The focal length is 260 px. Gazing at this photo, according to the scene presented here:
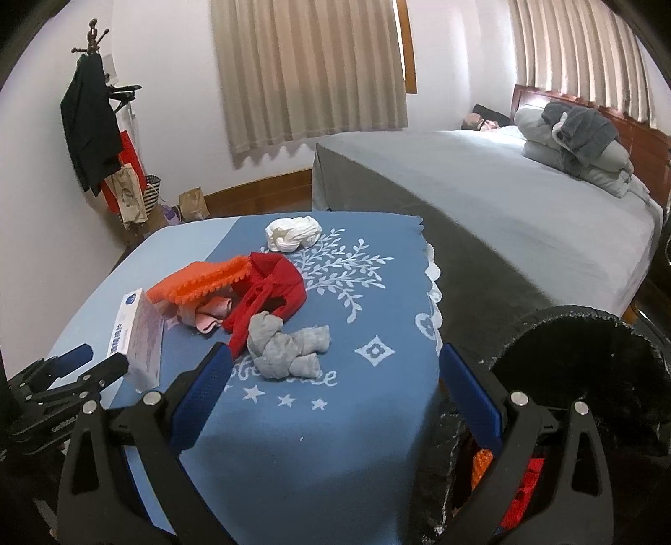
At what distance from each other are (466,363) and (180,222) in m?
2.258

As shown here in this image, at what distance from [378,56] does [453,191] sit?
1.859 meters

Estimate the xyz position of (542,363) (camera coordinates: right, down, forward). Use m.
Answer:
(0.201, 0.086, 0.181)

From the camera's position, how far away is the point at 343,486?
0.412 feet

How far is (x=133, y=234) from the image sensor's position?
1175 millimetres

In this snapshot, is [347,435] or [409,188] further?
[409,188]

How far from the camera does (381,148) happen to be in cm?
105.6

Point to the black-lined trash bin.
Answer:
(587,356)

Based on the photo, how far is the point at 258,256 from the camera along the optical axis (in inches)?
10.40

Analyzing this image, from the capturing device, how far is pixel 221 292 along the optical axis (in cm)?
25.8

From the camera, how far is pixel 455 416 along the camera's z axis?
138mm

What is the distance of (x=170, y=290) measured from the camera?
0.213 meters

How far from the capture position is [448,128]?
221.1 centimetres

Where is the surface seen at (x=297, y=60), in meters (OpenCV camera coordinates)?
(-0.311, -1.659, 1.451)

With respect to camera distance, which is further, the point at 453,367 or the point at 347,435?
the point at 347,435

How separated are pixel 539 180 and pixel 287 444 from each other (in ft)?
3.574

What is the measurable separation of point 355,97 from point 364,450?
2.238 m

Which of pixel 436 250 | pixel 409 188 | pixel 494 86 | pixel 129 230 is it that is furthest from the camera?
pixel 494 86
